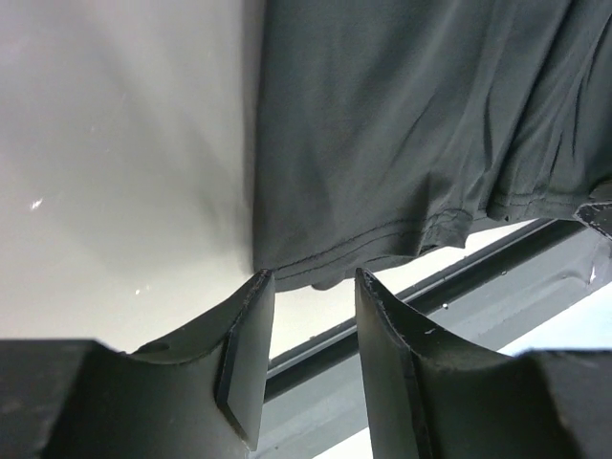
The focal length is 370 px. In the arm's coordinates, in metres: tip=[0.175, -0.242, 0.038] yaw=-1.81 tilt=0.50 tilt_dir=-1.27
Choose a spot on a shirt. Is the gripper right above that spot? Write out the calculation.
Shirt: pixel (382, 143)
Going straight down, the gripper lands at: (294, 249)
Error right in the picture ≈ 0.041 m
Error up in the picture ≈ 0.041 m
Picture right, in the arm's axes = (cos(yaw), sin(yaw)) = (cos(-1.81), sin(-1.81)) = (-0.237, -0.972)
Picture up, in the arm's axes = (-sin(yaw), cos(yaw)) = (0.972, -0.237)
Move = error right × picture right + error up × picture up = 0.041 × (-0.237, -0.972) + 0.041 × (0.972, -0.237) = (0.030, -0.050) m
Goal = tip + move = (0.175, -0.242) + (0.030, -0.050) = (0.205, -0.292) m
Length of the move = √(0.030² + (-0.050)²) = 0.058 m
Lined up (within 0.02 m)? 0.058 ≥ 0.02, so no
